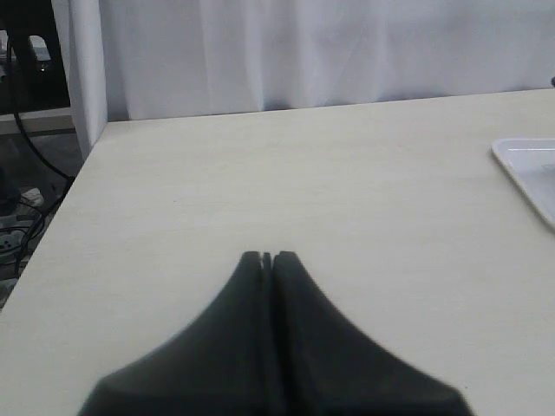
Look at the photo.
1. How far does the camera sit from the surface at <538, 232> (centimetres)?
around 40.8 centimetres
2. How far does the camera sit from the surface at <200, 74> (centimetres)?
around 63.7 centimetres
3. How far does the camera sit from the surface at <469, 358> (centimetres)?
around 30.2 centimetres
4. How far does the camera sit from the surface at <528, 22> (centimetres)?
around 65.8 centimetres
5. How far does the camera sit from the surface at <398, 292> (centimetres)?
around 35.4 centimetres
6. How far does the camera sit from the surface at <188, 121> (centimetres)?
around 65.8 centimetres
